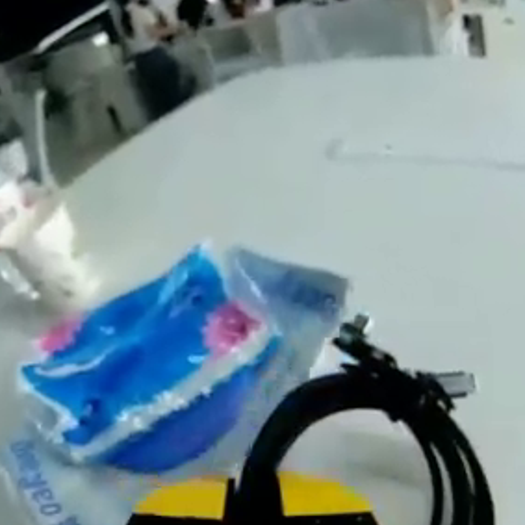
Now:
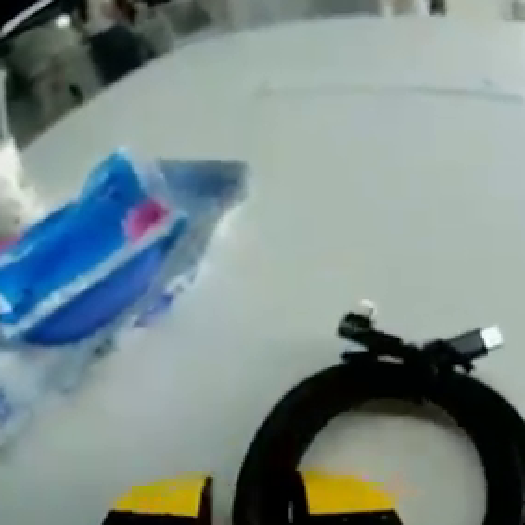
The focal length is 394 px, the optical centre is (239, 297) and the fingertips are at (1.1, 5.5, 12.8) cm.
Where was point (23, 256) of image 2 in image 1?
[90, 367]
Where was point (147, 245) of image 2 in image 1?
[236, 368]
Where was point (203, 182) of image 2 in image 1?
[297, 291]
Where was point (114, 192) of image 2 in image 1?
[195, 296]
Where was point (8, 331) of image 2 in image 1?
[77, 452]
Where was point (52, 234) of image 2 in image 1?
[124, 343]
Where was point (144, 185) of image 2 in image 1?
[227, 288]
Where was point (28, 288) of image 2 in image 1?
[97, 399]
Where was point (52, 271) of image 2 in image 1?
[125, 383]
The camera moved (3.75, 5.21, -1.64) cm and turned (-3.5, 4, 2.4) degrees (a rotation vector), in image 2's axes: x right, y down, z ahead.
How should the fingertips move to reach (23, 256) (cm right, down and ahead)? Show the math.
Match in image 1: (90, 367)
Lens distortion: too large to triangulate
Depth ≈ 20.6 cm
Right of the camera ≈ -12.7 cm
Down from the camera ≈ -2.4 cm
From the fingertips = (right, down, depth) - fingertips = (-12.7, -2.4, 20.6) - (1.1, 5.5, 12.8) = (-13.8, -7.9, 7.8) cm
Would closing now pinch that exact spot? no
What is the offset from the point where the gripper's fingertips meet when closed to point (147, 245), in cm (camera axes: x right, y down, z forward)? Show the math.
Match in image 1: (236, 368)
Lens distortion: small
Corrected for the turn = (236, 368) rotated by (3.5, -4, -2.4) degrees = (211, 344)
Disparity in y = 344 - 245 = 99 px
Pixels from centre = 344 - 297 = 47 px
Depth = (focal length × move down - pixels from centre × move ahead) / disparity = (394 × 5.21 - 47 × (-1.64)) / 99 = (2052.74 - (-77.08)) / 99 = 2129.82 / 99 = 21.5 cm
Right of the camera = (x - centre x) × depth / focal length = (147 - 239) × 21.5 / 394 = -5.0 cm
Down from the camera = (y - centre y) × depth / focal length = (245 - 297) × 21.5 / 394 = -2.8 cm
From the fingertips = (right, down, depth) - fingertips = (-5.0, -2.8, 21.5) - (1.1, 5.5, 12.8) = (-6.1, -8.3, 8.7) cm
Would closing now pinch that exact spot? no
